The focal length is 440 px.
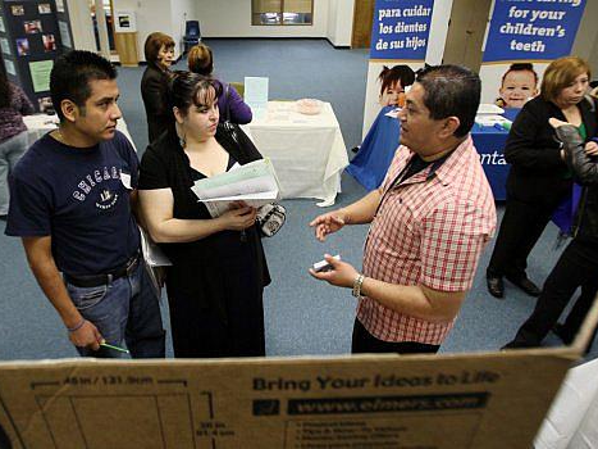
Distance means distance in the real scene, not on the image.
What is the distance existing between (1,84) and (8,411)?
360 cm

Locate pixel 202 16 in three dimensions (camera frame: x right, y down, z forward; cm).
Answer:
(-283, -610, 1255)

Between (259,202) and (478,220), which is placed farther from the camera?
(259,202)

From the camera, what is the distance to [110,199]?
1.46m

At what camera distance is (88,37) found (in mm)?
5782

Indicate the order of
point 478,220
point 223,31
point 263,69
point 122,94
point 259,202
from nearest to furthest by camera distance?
point 478,220 < point 259,202 < point 122,94 < point 263,69 < point 223,31

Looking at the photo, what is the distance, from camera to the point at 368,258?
1.56 m

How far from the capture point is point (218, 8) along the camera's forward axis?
12.5 meters

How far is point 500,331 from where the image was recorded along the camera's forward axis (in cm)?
282

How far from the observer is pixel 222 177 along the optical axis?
128 centimetres

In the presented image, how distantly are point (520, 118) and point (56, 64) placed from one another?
2316 millimetres

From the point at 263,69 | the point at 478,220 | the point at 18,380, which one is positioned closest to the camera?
the point at 18,380

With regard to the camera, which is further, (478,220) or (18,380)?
(478,220)

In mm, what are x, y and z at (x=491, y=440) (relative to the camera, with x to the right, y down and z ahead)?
(232, 263, 555)

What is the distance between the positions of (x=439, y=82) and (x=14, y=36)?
481 cm

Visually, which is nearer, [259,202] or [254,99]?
[259,202]

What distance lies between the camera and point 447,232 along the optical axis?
116 centimetres

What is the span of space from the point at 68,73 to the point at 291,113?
10.2 ft

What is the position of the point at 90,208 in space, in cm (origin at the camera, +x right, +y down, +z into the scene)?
(-70, -5, 141)

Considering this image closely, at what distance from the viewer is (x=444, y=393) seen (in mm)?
507

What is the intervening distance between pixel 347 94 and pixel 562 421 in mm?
7167

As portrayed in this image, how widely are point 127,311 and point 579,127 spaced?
2462mm

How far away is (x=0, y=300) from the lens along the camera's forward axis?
9.16 ft
